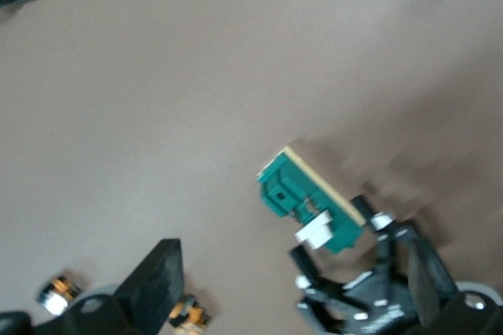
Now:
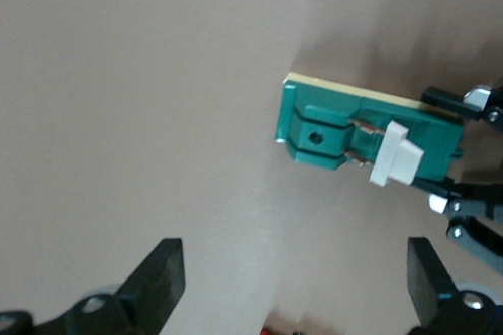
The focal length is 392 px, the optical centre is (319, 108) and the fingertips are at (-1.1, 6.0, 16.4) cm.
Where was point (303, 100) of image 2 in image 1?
[285, 171]
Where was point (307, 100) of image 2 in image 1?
[287, 173]
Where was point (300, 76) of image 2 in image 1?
[291, 152]
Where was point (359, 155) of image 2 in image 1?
[298, 216]
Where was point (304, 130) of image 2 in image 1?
[276, 188]
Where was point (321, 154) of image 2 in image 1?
[278, 205]
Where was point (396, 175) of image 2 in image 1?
[311, 239]
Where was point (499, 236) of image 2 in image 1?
[330, 316]
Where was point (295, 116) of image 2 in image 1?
[276, 176]
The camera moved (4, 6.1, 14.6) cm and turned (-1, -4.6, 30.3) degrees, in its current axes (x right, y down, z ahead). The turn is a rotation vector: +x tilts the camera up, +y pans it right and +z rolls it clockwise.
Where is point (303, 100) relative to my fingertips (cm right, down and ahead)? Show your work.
Match in image 1: (285, 171)
Lens distortion: small
Corrected for the turn = (285, 171) rotated by (1, 4.6, -30.3) degrees = (350, 165)
Disparity in y = 165 - 100 = 65 px
Pixels from centre = 165 - 108 = 57 px
Depth = (focal length × move down - pixels from centre × move ahead) / disparity = (392 × 6.1 - 57 × 14.6) / 65 = (2391.2 - 832.2) / 65 = 1559 / 65 = 24.0 cm
Right of the camera = (x - centre x) × depth / focal length = (303 - 319) × 24.0 / 392 = -1.0 cm
Down from the camera = (y - centre y) × depth / focal length = (100 - 108) × 24.0 / 392 = -0.5 cm
Offset = (right, down, depth) - fingertips = (-1.0, -0.5, 24.0) - (-1.1, 6.0, 16.4) = (0.1, -6.5, 7.6) cm
Between the fingers? no
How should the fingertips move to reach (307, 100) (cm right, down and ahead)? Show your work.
Match in image 1: (287, 173)
Lens distortion: small
Corrected for the turn = (287, 173) rotated by (1, 4.6, -30.3) degrees = (352, 165)
Disparity in y = 165 - 100 = 65 px
Pixels from centre = 165 - 108 = 57 px
Depth = (focal length × move down - pixels from centre × move ahead) / disparity = (392 × 6.1 - 57 × 14.6) / 65 = (2391.2 - 832.2) / 65 = 1559 / 65 = 24.0 cm
Right of the camera = (x - centre x) × depth / focal length = (307 - 319) × 24.0 / 392 = -0.7 cm
Down from the camera = (y - centre y) × depth / focal length = (100 - 108) × 24.0 / 392 = -0.5 cm
Offset = (right, down, depth) - fingertips = (-0.7, -0.5, 24.0) - (-1.1, 6.0, 16.4) = (0.4, -6.5, 7.6) cm
Between the fingers? no
